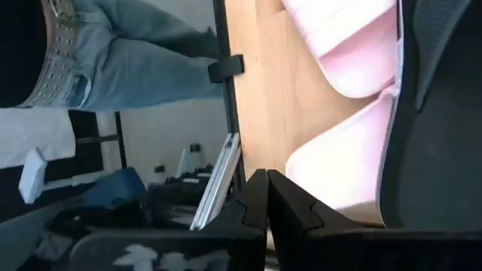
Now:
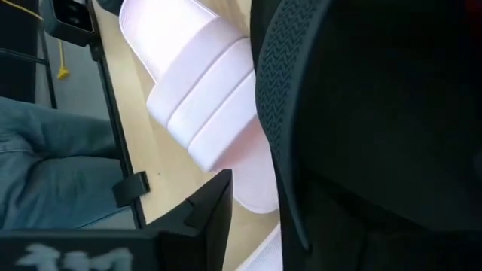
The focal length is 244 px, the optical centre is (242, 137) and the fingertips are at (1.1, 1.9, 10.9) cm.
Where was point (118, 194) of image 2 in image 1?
[213, 71]
